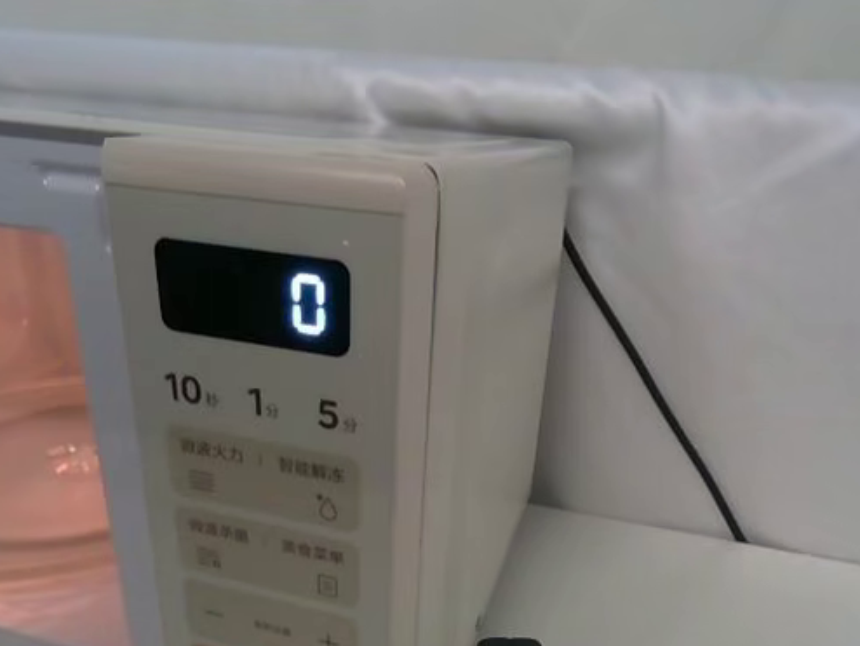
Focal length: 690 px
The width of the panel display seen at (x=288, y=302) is 0.024 meters.
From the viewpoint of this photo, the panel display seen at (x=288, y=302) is 0.168 meters away.
